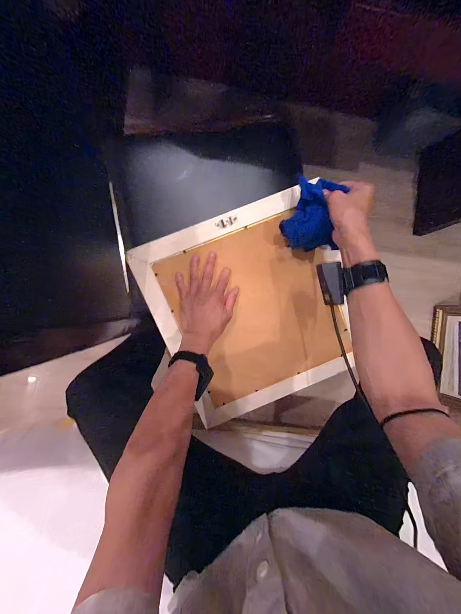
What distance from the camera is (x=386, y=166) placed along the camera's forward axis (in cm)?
118.3

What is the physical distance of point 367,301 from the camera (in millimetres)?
340

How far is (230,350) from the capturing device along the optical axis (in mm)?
509

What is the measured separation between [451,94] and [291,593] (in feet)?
4.779

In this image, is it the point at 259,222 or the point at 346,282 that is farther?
the point at 259,222

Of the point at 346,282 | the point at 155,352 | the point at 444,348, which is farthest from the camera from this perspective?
the point at 444,348

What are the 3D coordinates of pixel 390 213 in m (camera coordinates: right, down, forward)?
(0.901, -0.526, 1.281)

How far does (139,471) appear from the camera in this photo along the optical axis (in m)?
0.259

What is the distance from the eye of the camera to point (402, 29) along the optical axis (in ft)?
2.483

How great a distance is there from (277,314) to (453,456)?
0.340 meters

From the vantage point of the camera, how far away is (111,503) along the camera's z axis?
24.1 cm

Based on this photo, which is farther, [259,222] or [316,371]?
[316,371]

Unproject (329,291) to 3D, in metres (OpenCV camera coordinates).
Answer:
(0.158, -0.024, 0.362)

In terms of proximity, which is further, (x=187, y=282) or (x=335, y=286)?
(x=187, y=282)

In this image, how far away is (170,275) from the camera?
472 mm

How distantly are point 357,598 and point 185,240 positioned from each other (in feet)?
1.655

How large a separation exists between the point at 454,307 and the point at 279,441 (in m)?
1.149

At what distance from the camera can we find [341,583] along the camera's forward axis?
188 millimetres

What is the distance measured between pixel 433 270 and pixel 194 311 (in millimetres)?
1379

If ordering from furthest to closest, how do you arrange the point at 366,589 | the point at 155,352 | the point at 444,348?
the point at 444,348, the point at 155,352, the point at 366,589

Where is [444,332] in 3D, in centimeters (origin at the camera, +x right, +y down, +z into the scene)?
(101.3, 12.2, 107.8)

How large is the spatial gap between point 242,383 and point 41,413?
0.921 metres

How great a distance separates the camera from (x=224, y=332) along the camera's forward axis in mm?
504
